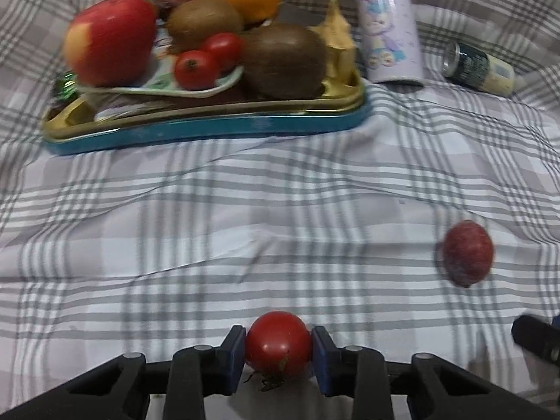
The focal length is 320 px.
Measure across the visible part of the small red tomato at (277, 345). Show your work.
Real span ≈ 3.2 cm
Endpoints: (263, 315), (292, 377)
Apparent span = sqrt((292 - 263)^2 + (377 - 315)^2) = 68 px
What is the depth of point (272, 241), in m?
0.190
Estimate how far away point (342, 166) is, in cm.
23.4
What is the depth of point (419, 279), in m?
0.192
